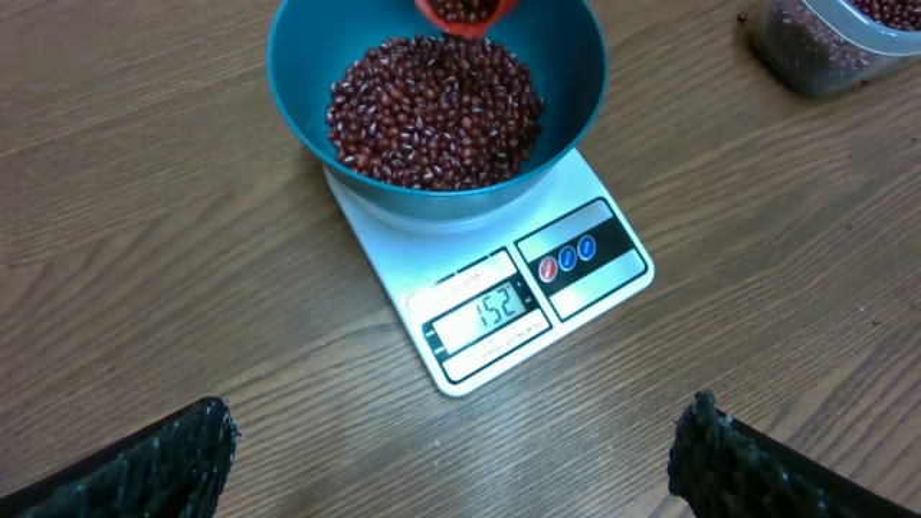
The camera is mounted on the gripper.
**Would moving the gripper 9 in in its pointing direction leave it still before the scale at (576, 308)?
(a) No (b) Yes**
a

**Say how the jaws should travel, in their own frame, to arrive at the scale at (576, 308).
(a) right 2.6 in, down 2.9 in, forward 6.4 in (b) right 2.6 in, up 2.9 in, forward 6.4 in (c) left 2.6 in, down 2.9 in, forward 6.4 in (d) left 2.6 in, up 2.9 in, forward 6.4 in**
a

